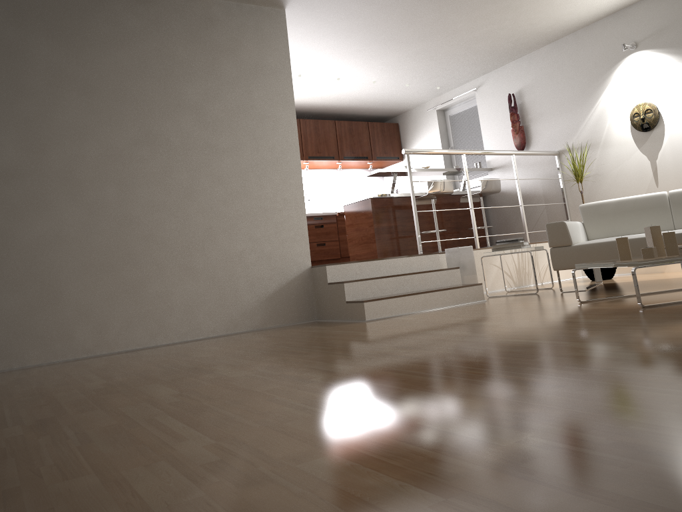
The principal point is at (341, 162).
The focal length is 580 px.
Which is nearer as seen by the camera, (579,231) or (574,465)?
(574,465)

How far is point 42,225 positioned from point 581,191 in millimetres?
5016

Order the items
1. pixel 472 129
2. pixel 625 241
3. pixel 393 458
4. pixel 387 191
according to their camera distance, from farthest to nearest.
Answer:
pixel 387 191, pixel 472 129, pixel 625 241, pixel 393 458

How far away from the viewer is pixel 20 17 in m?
4.20

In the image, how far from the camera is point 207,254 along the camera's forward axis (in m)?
4.52

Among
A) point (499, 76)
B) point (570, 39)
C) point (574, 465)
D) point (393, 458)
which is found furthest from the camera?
point (499, 76)

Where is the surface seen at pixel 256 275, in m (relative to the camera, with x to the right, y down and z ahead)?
(-0.68, 0.91, 4.69)

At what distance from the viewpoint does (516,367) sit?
1.93 meters

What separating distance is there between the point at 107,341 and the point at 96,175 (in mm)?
1171

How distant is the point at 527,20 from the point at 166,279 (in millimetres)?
4534

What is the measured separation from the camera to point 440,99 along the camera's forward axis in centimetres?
880

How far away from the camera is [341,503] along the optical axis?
97 cm

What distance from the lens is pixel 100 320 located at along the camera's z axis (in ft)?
13.3

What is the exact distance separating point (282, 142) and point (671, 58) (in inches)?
157

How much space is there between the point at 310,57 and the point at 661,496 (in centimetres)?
609

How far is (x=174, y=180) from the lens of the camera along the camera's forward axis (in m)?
4.52

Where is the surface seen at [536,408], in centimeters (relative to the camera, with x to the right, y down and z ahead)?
(47, 59, 141)

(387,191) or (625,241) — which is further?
(387,191)

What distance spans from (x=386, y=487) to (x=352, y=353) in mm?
1735

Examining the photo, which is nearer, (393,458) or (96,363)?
(393,458)

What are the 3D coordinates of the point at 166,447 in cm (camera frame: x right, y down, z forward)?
(-43, 70, 144)

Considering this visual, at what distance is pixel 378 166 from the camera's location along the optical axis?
32.2ft

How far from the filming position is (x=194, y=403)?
197 cm
